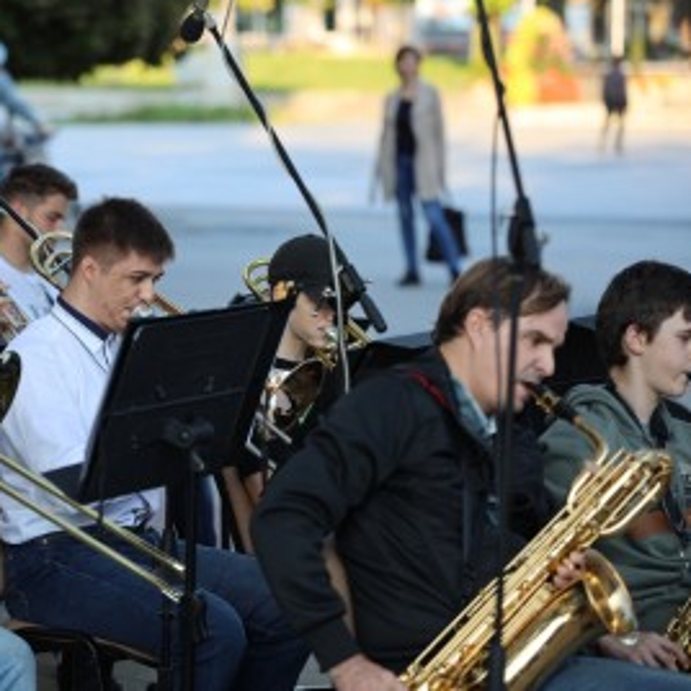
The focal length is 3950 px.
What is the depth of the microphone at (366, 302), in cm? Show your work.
Opposite edges: (341, 264), (379, 332)
Actual size parallel to the image plane ≈ 21.9 cm
Size in pixels = sqrt((379 - 341)^2 + (332 - 264)^2) = 78 px
Distance from the camera = focal length * actual size / size in pixels = 3950 * 21.9 / 78 = 1109.0 cm
